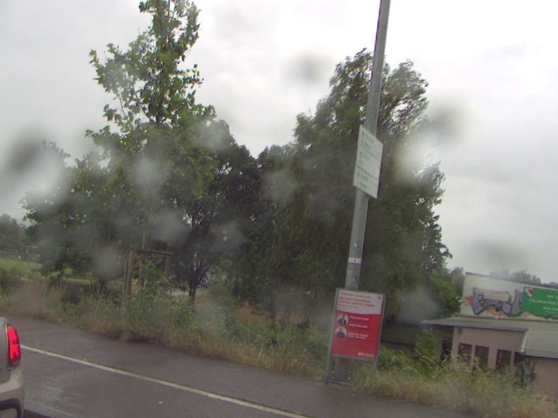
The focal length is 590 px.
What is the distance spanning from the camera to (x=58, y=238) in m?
39.9

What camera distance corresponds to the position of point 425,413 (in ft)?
23.2

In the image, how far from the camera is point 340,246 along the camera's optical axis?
1361 inches

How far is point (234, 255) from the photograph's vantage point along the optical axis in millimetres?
47829

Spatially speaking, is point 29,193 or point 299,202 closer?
point 299,202

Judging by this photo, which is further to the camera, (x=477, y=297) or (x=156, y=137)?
(x=477, y=297)

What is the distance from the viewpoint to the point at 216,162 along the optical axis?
10.8 m

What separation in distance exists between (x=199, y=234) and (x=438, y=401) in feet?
106

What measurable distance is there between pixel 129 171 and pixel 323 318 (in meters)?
23.7

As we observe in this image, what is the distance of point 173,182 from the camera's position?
433 inches

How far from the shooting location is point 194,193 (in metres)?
10.9

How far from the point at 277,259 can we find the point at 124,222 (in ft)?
38.4

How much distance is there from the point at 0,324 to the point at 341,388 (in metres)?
5.20

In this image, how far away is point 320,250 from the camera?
110 ft

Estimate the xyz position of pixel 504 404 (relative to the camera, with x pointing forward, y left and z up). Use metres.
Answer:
(7.62, -2.72, -2.31)

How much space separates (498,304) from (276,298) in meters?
26.0

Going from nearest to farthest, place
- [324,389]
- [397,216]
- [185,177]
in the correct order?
[324,389] < [185,177] < [397,216]

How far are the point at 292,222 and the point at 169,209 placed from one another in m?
8.53

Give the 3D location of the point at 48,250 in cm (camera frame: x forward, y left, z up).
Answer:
(3938, 1594, -268)

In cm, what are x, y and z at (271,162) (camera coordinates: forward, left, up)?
(4077, 58, 302)

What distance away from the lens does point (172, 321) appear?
370 inches

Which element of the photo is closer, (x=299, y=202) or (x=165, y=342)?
(x=165, y=342)

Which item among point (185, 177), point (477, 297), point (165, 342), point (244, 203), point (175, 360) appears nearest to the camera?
point (175, 360)
